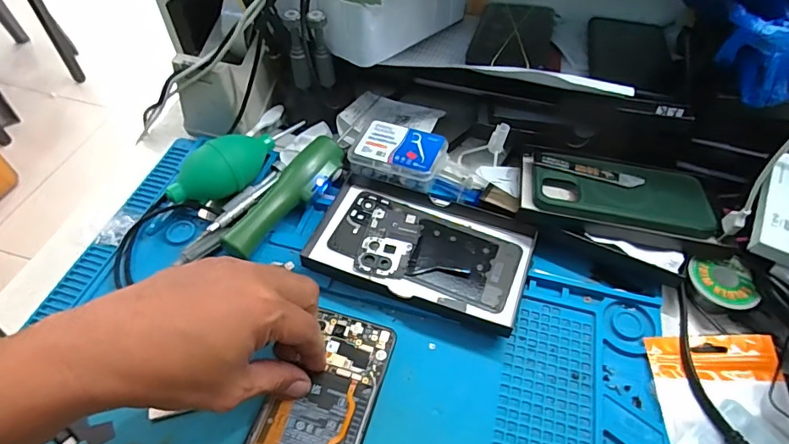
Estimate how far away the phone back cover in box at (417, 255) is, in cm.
41.3
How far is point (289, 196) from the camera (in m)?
0.41
